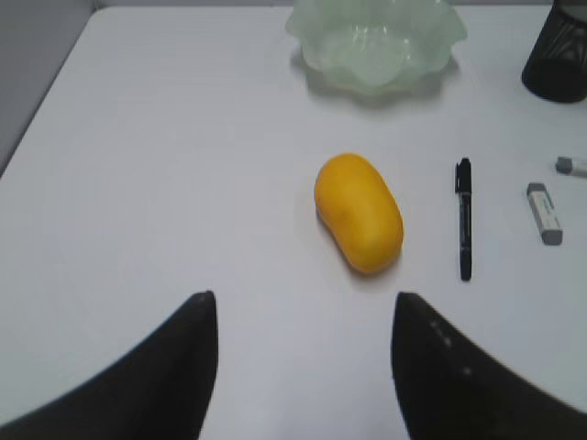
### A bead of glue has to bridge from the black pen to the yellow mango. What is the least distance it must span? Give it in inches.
2.3 inches.

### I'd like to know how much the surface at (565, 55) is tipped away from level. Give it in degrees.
86 deg.

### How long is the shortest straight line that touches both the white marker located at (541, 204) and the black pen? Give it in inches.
2.0 inches.

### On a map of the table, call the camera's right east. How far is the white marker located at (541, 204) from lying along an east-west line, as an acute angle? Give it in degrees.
87 deg.

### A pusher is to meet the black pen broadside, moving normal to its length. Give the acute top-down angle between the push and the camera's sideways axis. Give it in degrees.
12 deg.

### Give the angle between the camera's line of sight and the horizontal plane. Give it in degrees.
53 deg.

